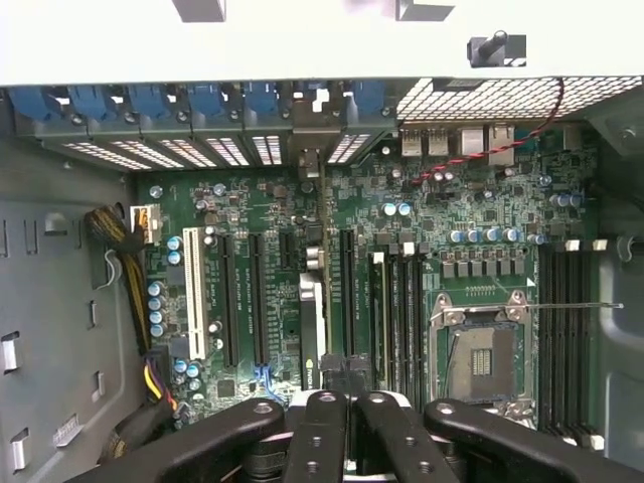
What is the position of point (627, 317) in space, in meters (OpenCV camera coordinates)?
(0.213, 0.049, 0.272)

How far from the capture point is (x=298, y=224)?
0.271 meters

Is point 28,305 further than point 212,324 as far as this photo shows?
No

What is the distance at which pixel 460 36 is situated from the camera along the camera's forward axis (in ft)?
0.401

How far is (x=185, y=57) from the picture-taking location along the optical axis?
0.116 meters

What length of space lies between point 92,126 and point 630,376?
0.352m

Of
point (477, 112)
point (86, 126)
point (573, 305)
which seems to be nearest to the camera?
point (86, 126)

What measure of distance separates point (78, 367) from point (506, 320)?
0.270 meters

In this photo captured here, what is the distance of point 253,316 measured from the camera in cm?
27.1

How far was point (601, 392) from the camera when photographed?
0.291 meters

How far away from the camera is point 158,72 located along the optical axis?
11.5 centimetres

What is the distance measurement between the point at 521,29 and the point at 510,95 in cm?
7.7

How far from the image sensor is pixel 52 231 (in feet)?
0.579

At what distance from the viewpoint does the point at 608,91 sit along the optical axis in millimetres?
191

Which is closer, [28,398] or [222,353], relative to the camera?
[28,398]

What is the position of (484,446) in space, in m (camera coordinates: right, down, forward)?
(0.038, 0.046, 0.090)

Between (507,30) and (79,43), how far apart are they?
13.0 centimetres
